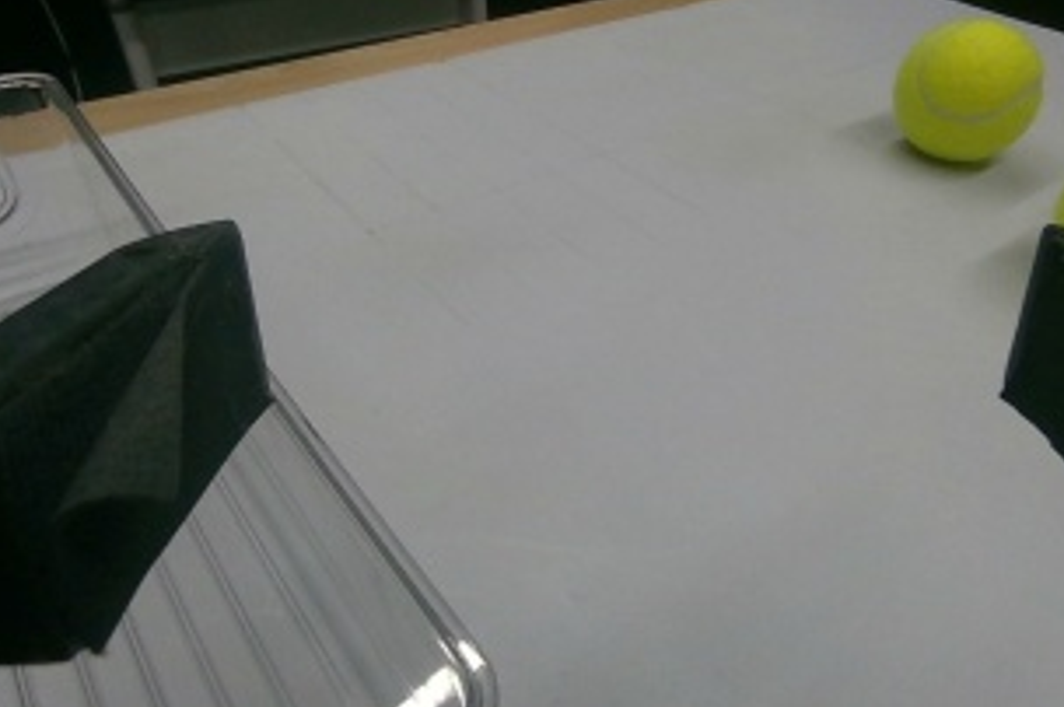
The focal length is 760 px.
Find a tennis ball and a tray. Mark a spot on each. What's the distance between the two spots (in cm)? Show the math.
Tennis ball: pixel (971, 78), depth: about 33.9 cm
Tray: pixel (288, 621), depth: about 17.5 cm
Difference in the image plane: about 29.4 cm
Depth difference = 33.9 - 17.5 = 16.4 cm
Straight-line distance = sqrt(difference in the image plane^2 + depth difference^2) = sqrt(29.4^2 + 16.4^2) = 33.7 cm
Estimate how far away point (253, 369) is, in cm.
8.0
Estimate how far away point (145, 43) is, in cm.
138.9
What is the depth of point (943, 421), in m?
0.237
